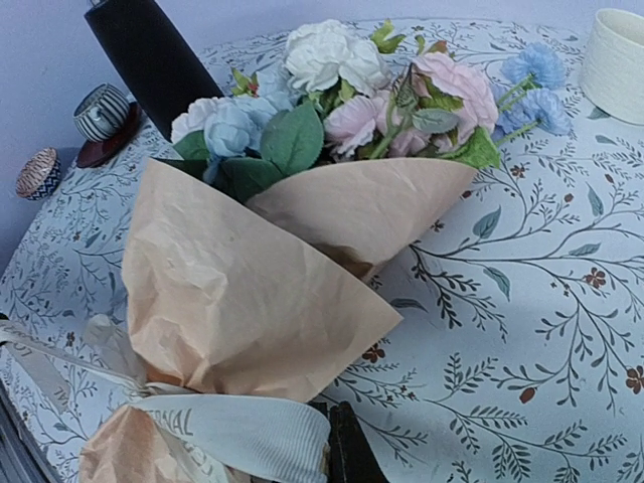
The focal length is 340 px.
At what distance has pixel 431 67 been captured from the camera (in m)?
0.191

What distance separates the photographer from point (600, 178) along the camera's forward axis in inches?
8.46

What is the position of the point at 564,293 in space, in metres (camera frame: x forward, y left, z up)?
(0.186, -0.158, -0.036)

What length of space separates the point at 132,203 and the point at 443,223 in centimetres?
35.9

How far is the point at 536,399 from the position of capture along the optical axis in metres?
0.160

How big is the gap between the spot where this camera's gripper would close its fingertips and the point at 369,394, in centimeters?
11.3

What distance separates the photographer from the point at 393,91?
0.695 ft

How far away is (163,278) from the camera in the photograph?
134mm

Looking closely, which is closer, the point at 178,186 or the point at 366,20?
the point at 178,186

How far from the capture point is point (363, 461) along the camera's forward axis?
2.43 inches

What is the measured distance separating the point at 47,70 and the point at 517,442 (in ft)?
2.940

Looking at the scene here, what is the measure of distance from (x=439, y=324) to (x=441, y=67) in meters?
0.163

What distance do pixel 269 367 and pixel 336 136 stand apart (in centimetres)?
14.3

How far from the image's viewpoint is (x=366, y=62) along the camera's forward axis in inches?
8.04

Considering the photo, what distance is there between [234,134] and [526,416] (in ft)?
0.836

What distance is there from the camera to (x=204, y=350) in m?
0.130

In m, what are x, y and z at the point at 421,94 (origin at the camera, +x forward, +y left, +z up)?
(0.199, -0.062, 0.092)

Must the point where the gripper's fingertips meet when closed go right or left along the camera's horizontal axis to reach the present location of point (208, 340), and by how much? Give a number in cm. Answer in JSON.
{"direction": "left", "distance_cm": 4.8}

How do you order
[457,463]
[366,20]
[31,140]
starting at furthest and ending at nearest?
[31,140] > [366,20] > [457,463]

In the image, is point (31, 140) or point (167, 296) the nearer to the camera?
point (167, 296)

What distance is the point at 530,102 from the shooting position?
24.6 cm

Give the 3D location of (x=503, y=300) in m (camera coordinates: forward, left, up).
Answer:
(0.199, -0.116, -0.039)

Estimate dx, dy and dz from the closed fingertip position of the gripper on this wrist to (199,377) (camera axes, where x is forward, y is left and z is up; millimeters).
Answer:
(40, 55, -7)

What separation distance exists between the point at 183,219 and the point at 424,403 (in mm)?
165

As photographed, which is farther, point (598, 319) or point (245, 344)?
point (598, 319)

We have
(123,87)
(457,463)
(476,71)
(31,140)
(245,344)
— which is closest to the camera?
(245,344)

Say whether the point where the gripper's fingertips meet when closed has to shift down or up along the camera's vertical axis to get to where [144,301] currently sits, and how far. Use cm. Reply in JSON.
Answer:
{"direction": "up", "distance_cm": 2.5}
